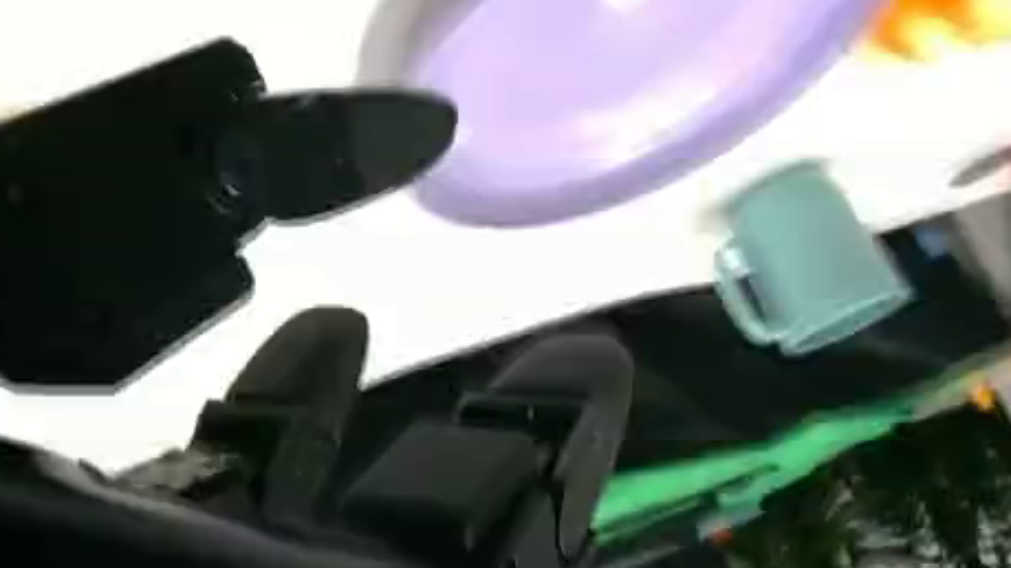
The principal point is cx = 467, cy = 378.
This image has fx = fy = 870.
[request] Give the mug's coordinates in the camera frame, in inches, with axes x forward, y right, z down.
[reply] (20.1, 7.7, -2.7)
